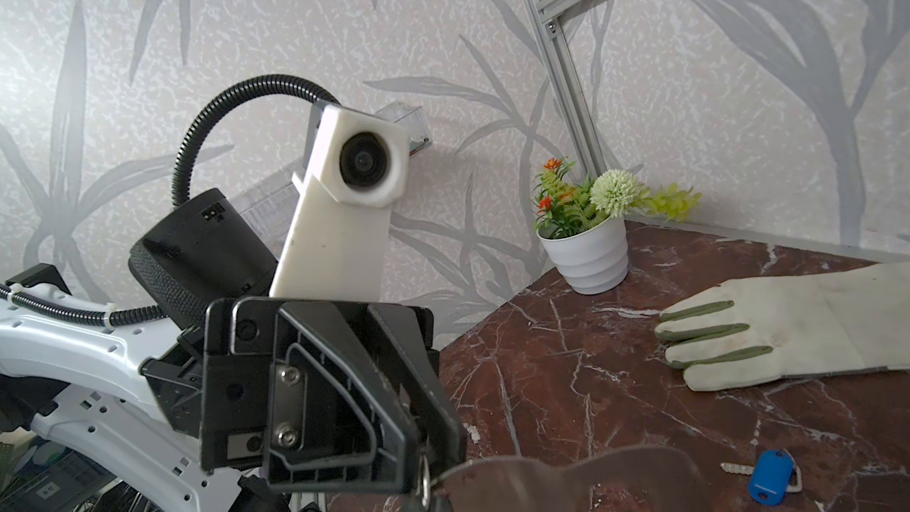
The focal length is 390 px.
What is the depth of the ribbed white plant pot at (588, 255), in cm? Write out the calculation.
Actual span: about 10.7 cm
Edges: (557, 266), (627, 250)
Span in the image = sqrt((627 - 557)^2 + (266 - 250)^2) = 72 px
Distance from the camera = focal length * actual span / span in the image = 390 * 10.7 / 72 = 58.0 cm
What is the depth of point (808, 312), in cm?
41.2
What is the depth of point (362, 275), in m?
0.173
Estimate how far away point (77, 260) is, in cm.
61.3
